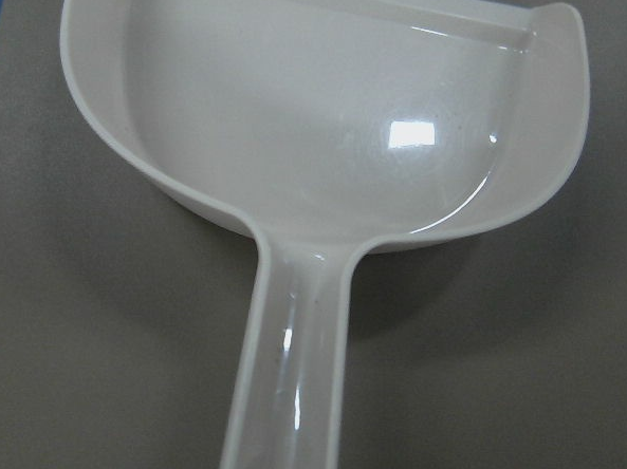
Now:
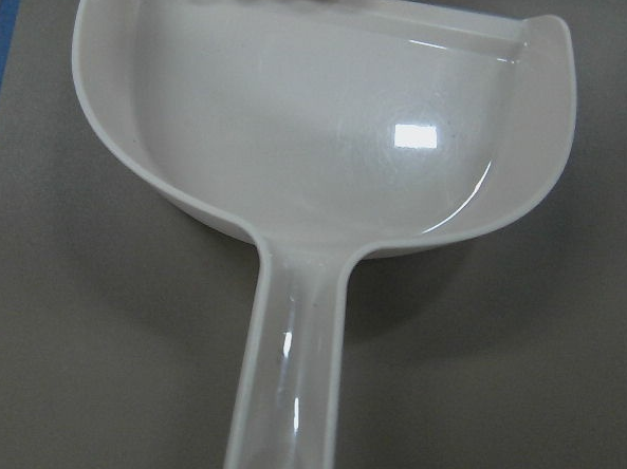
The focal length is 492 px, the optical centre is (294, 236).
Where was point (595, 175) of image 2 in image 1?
[606, 169]
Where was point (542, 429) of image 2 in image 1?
[550, 432]
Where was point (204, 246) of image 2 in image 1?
[199, 239]
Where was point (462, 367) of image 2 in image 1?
[467, 367]
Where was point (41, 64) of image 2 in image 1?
[30, 48]
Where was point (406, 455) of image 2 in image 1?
[409, 459]
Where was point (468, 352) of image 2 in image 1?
[474, 352]
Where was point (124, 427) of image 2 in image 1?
[113, 428]
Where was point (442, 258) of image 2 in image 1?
[447, 254]
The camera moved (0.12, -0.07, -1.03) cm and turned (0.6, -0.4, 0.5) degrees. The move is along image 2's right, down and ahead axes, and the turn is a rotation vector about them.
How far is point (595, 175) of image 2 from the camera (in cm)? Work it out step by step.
Match in image 1: (606, 169)
Lens distortion: small
With the camera's turn undone = (606, 169) rotated by (-0.6, 0.4, -0.5) degrees = (610, 171)
Shift in x = 610 - 595 = 15 px
Pixels from centre = 610 - 294 = 316 px
Depth = (focal length * move right - pixels from centre * move ahead) / shift = (492 * 0.12 - 316 * (-1.03)) / 15 = (59.04 - (-325.48)) / 15 = 384.52 / 15 = 25.6 cm
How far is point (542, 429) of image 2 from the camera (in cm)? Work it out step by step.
Match in image 1: (550, 432)
Lens distortion: small
With the camera's turn undone = (550, 432) rotated by (-0.6, 0.4, -0.5) degrees = (557, 436)
Shift in x = 557 - 542 = 15 px
Pixels from centre = 557 - 294 = 263 px
Depth = (focal length * move right - pixels from centre * move ahead) / shift = (492 * 0.12 - 263 * (-1.03)) / 15 = (59.04 - (-270.89)) / 15 = 329.93 / 15 = 22.0 cm
